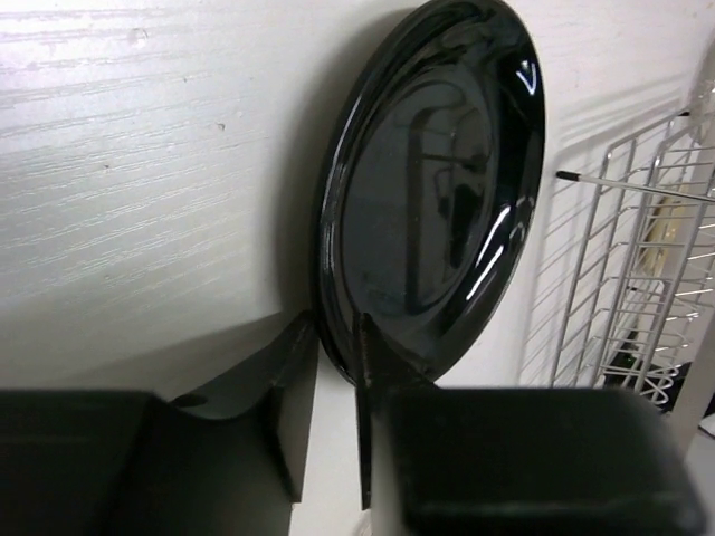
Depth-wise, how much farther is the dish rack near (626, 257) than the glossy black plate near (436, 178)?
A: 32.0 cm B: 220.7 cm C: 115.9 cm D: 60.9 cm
A
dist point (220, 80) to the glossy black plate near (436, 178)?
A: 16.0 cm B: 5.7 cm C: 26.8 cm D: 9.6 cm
D
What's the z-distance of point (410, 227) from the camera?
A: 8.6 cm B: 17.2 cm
B
